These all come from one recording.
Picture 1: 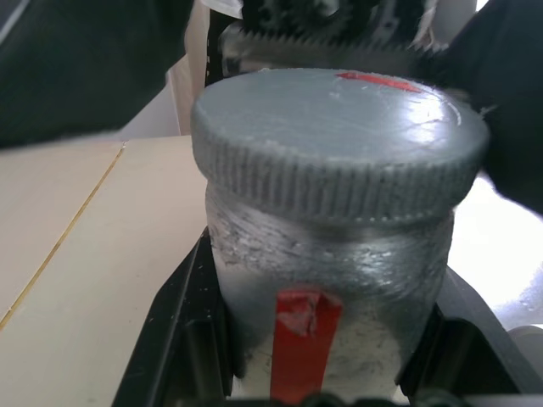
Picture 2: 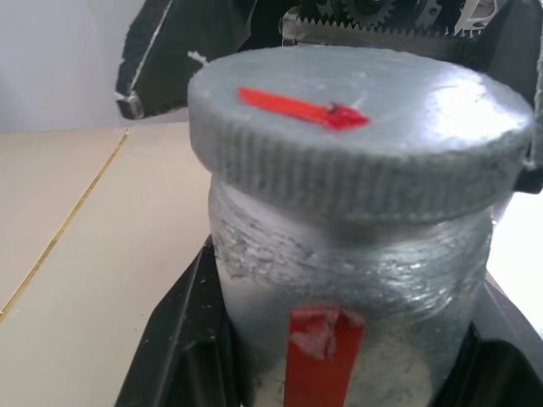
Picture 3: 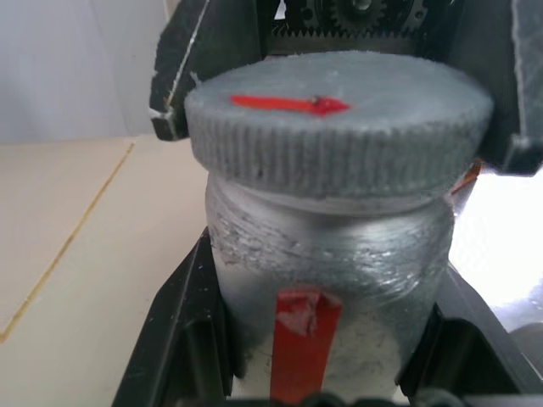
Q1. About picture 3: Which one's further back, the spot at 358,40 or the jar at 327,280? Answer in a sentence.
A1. Given the spot at 358,40 and the jar at 327,280, the farther one from the lens is the spot at 358,40.

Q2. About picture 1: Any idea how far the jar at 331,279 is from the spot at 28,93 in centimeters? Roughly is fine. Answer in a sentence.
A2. The jar at 331,279 and the spot at 28,93 are 6 centimeters apart.

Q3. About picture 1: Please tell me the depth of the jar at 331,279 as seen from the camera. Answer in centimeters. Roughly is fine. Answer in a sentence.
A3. The camera's distance to the jar at 331,279 comes out to 5 centimeters.

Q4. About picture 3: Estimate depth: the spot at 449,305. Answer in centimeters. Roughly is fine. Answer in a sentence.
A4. Looking through the camera, the spot at 449,305 is about 6 centimeters away.

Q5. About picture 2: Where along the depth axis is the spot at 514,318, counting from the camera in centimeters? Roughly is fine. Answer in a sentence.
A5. The distance from the camera to the spot at 514,318 is 6 centimeters.

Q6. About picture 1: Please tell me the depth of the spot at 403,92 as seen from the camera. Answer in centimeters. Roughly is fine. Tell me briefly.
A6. The spot at 403,92 is at a depth of 6 centimeters.

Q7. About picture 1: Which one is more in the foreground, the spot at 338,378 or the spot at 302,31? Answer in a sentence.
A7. Out of the spot at 338,378 and the spot at 302,31, closest to the camera is the spot at 338,378.

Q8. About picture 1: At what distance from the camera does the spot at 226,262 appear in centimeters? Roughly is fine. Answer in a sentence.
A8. From the lens, the spot at 226,262 is about 6 centimeters away.

